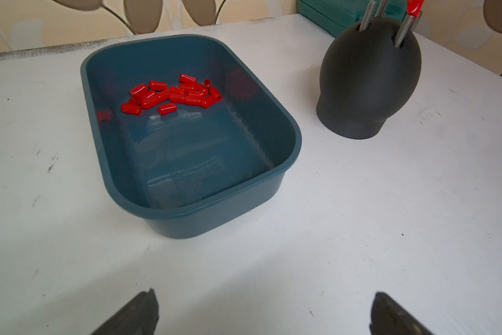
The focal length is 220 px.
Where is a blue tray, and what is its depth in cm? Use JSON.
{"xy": [193, 166], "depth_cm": 25.0}
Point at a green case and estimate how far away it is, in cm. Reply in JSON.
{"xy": [333, 3], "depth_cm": 47.8}
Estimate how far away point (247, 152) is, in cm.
27.0
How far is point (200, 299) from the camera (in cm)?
17.7
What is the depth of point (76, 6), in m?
0.367
